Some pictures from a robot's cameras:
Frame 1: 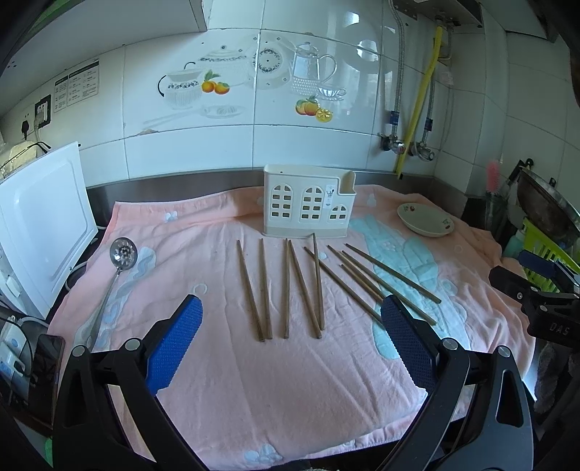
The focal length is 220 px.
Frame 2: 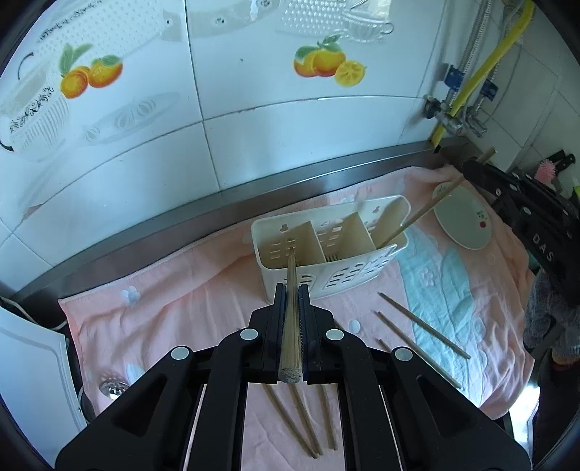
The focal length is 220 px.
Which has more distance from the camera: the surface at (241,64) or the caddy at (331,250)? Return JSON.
{"estimate": "caddy at (331,250)"}
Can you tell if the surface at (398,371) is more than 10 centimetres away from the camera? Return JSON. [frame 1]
{"estimate": true}
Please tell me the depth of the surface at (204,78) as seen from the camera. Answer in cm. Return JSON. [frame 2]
{"estimate_cm": 15.6}
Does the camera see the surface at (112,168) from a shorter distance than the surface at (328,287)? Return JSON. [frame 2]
{"estimate": true}
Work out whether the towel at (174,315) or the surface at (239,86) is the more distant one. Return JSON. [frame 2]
{"estimate": "towel at (174,315)"}
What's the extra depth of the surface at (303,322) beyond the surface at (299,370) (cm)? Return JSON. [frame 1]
{"estimate_cm": 6.4}
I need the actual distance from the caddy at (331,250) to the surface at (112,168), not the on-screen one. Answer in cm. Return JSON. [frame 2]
{"estimate_cm": 30.4}
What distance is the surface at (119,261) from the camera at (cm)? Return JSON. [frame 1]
{"estimate_cm": 33.4}
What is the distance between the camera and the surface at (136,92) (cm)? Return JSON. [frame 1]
{"estimate_cm": 34.3}
